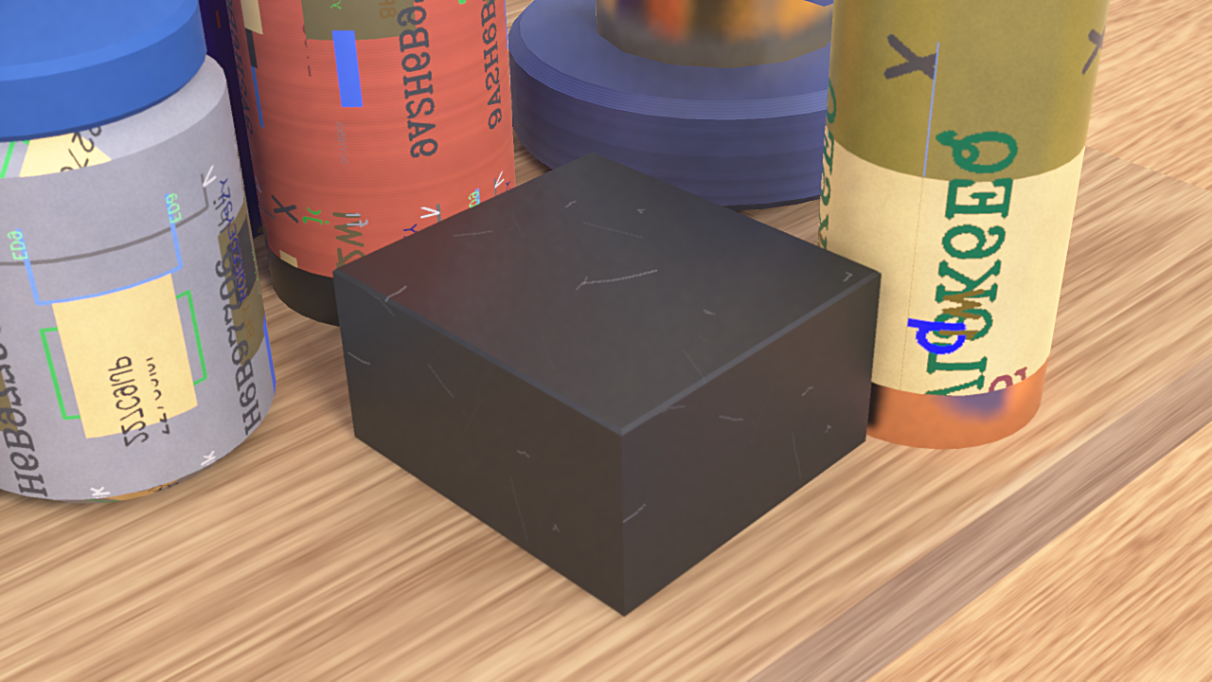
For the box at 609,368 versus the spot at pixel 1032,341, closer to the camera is the box at 609,368.
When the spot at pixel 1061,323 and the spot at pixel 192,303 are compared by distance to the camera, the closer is the spot at pixel 192,303.
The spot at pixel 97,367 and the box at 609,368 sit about 106mm from each other.
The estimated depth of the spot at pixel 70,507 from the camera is 329mm.
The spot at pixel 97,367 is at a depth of 305mm.
